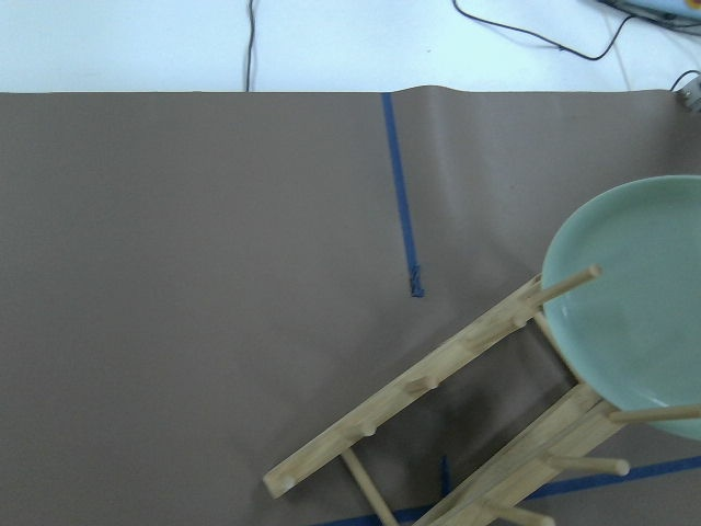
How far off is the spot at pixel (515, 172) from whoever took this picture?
535 millimeters
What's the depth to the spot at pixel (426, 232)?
495 millimeters
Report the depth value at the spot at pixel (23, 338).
404 millimeters
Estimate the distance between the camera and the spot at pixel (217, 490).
395 millimeters
